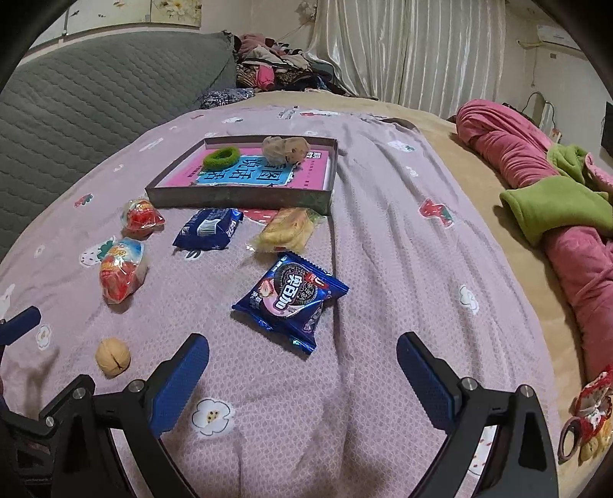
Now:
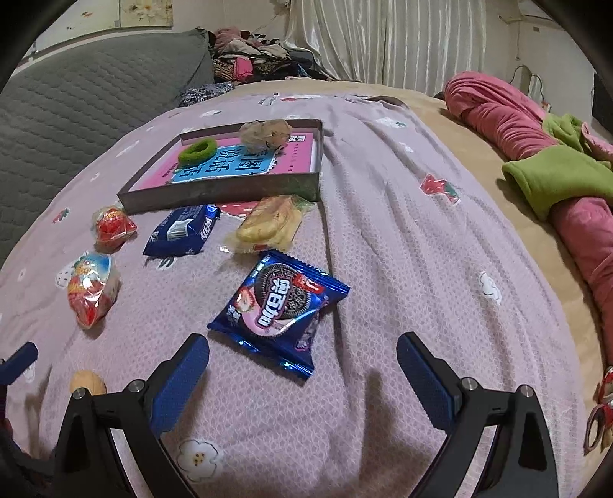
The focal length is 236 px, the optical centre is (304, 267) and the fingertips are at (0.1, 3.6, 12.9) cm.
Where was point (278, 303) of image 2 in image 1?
[292, 292]
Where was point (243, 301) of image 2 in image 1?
[264, 289]
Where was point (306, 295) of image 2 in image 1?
[314, 289]
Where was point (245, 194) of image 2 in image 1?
[265, 203]
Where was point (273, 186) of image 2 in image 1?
[290, 199]
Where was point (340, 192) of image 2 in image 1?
[348, 208]
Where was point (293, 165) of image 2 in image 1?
[308, 181]
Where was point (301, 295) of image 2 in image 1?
[310, 289]
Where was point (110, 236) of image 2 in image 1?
[140, 226]
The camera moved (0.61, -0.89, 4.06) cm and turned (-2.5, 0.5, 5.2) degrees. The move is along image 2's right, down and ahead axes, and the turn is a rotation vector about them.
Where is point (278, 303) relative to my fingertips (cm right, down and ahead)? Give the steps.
Same point in image 1: (292, 292)
Lens distortion: small
Without the rotation = (292, 292) rotated by (2.5, -0.5, -5.2) degrees = (292, 283)
Parallax in y = 283 - 303 = -20 px
Pixels from centre = 283 - 267 = 16 px
Depth = (focal length * move down - pixels from centre * move ahead) / parallax = (236 * (-0.89) - 16 * 4.06) / (-20) = (-210.04 - 64.96) / (-20) = -275 / (-20) = 13.8 cm
Right of the camera = (x - centre x) * depth / focal length = (278 - 304) * 13.8 / 236 = -1.5 cm
Down from the camera = (y - centre y) * depth / focal length = (303 - 267) * 13.8 / 236 = 2.1 cm
From the fingertips = (right, down, depth) - fingertips = (-1.5, 2.1, 13.8) - (0.1, 3.6, 12.9) = (-1.6, -1.5, 0.9) cm
Between the fingers? maybe
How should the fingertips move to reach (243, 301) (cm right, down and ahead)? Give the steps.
Same point in image 1: (264, 289)
Lens distortion: small
Without the rotation = (264, 289) rotated by (2.5, -0.5, -5.2) degrees = (264, 282)
Parallax in x = 264 - 243 = 21 px
Pixels from centre = 264 - 304 = -40 px
Depth = (focal length * move right - pixels from centre * move ahead) / parallax = (236 * 0.61 - (-40) * 4.06) / 21 = (143.96 - (-162.4)) / 21 = 306.36 / 21 = 14.6 cm
Right of the camera ≈ -3.9 cm
Down from the camera ≈ 2.2 cm
From the fingertips = (right, down, depth) - fingertips = (-3.9, 2.2, 14.6) - (0.1, 3.6, 12.9) = (-4.0, -1.4, 1.7) cm
Between the fingers? no
